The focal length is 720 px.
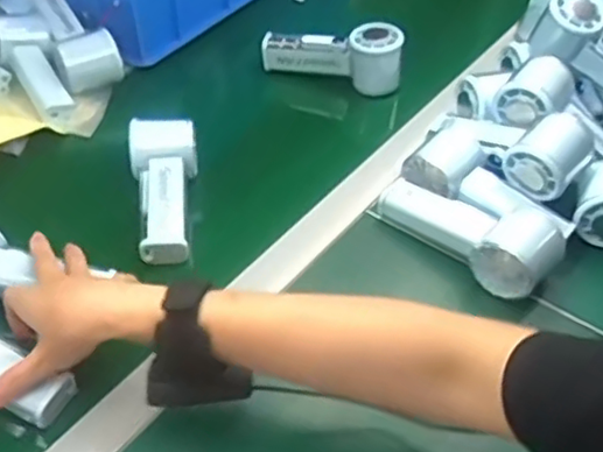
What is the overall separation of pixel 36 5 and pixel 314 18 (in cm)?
42.2

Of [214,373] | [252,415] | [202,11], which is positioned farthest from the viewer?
[202,11]

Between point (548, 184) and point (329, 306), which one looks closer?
point (329, 306)

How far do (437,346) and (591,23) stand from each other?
459 millimetres

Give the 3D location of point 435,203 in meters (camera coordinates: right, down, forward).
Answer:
(0.116, -0.019, 0.628)

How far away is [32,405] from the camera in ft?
1.612

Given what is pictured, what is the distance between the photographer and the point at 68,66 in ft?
2.495

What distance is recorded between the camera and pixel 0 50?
774mm

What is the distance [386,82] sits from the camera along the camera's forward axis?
2.658ft

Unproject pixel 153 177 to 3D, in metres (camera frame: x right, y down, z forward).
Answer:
(-0.134, -0.043, 0.653)

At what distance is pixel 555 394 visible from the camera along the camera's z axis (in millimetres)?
349

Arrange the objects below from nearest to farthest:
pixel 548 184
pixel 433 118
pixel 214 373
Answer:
1. pixel 214 373
2. pixel 548 184
3. pixel 433 118

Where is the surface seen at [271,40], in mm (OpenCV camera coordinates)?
(-35, -211, 831)

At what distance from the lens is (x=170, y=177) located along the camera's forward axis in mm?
651

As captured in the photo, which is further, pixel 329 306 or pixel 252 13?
pixel 252 13

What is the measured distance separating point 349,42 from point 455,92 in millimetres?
131

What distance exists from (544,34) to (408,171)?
0.737ft

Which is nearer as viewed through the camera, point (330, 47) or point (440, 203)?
point (440, 203)

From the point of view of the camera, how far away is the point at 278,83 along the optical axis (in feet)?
2.841

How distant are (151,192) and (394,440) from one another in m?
0.301

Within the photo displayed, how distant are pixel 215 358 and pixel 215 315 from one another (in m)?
0.038

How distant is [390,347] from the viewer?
16.19 inches

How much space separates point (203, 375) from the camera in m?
0.468
